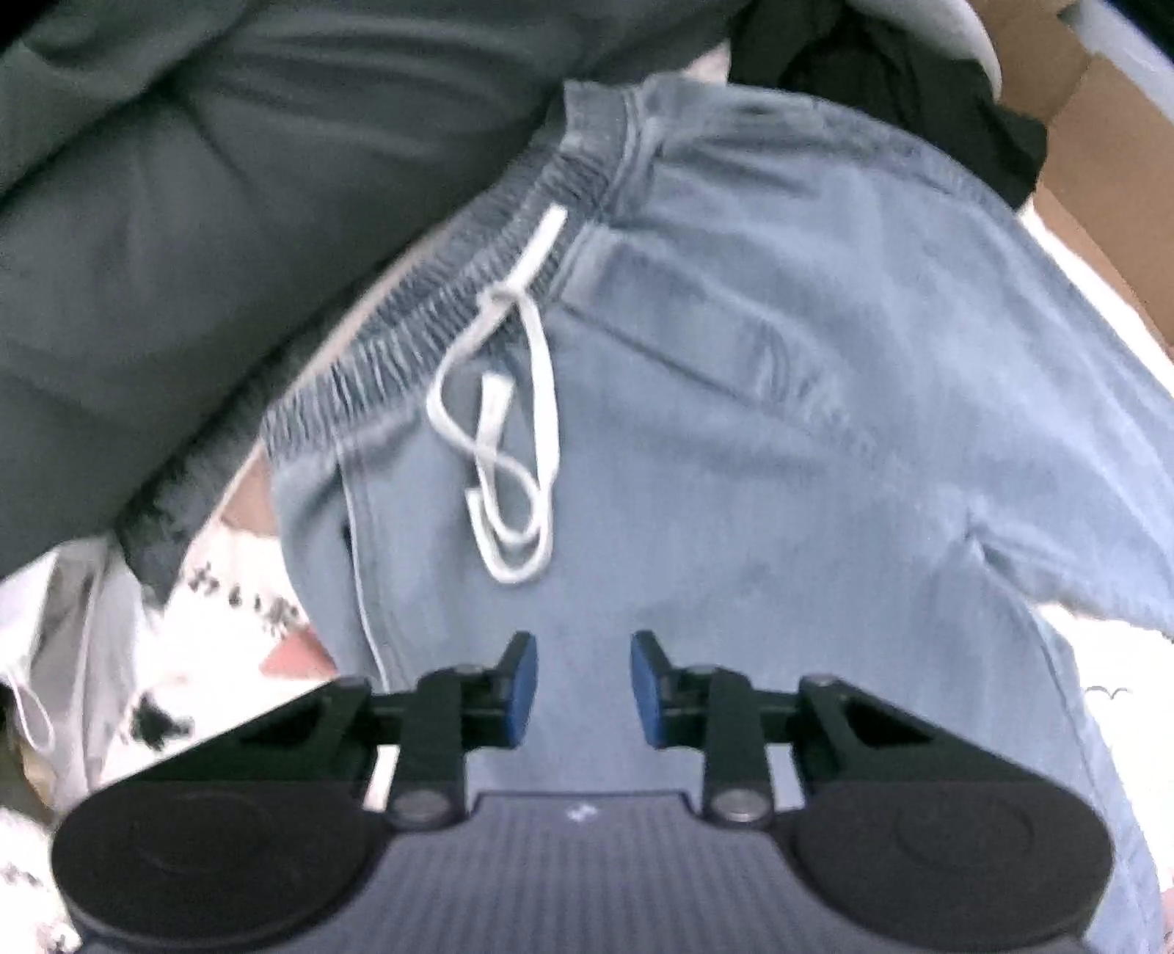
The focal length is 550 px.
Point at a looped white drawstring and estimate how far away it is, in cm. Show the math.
Pixel: (503, 296)
Edges: (429, 391), (555, 395)
Size in pixels = sqrt((555 - 429)^2 + (395 - 391)^2) = 126 px
Actual size: about 5.5 cm
Depth = focal length * actual size / size in pixels = 550 * 5.5 / 126 = 24.0 cm
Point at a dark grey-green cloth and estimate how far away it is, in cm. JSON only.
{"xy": [210, 166], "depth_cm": 17.2}
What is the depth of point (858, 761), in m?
0.064
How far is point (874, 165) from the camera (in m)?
0.268
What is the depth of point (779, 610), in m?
0.216
